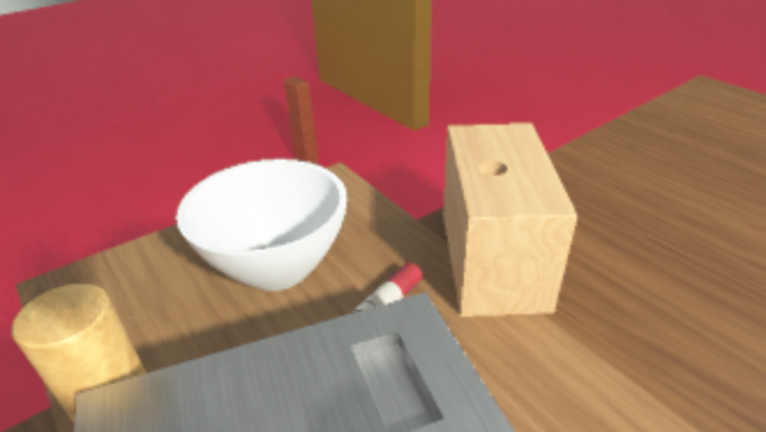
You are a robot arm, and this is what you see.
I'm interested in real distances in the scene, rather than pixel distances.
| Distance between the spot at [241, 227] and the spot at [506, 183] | 176 mm |
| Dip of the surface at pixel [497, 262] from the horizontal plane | 90° |
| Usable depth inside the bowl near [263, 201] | 49 mm |
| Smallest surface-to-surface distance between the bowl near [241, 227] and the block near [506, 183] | 65 mm |
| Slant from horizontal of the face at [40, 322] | 0° |
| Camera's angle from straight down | 54° |
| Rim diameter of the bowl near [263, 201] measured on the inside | 91 mm |
